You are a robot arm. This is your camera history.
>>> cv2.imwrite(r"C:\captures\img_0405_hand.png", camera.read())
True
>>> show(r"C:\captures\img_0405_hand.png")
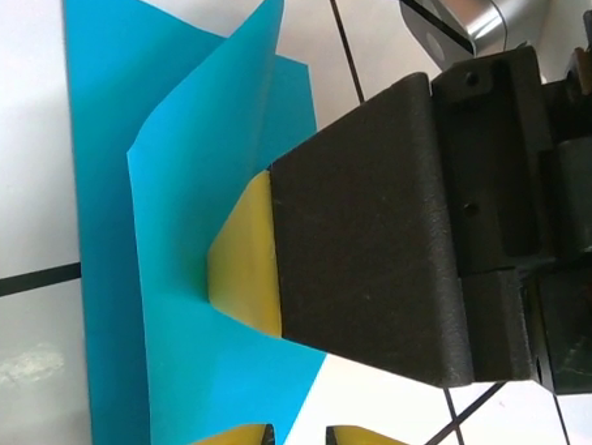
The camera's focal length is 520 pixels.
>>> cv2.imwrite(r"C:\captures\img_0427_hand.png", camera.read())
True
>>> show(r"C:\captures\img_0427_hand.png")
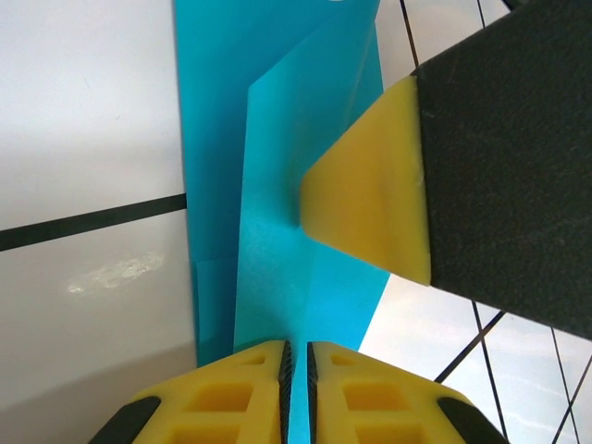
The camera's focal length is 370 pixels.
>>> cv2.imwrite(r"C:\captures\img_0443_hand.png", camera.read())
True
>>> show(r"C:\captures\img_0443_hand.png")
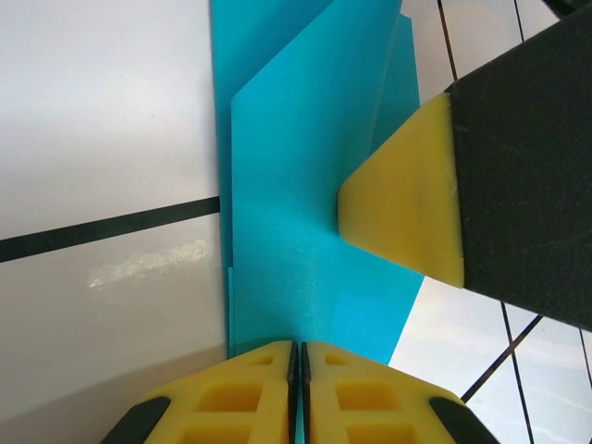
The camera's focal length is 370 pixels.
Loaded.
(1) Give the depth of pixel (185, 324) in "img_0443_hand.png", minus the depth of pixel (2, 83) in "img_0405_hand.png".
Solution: -4.3 centimeters
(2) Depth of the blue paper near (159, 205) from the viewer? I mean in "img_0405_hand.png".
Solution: Approximately 14.4 centimeters
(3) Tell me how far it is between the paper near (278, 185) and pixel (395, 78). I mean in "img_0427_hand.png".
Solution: Approximately 9.7 centimeters
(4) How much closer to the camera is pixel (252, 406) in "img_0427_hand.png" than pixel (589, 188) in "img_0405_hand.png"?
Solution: 2.0 centimeters
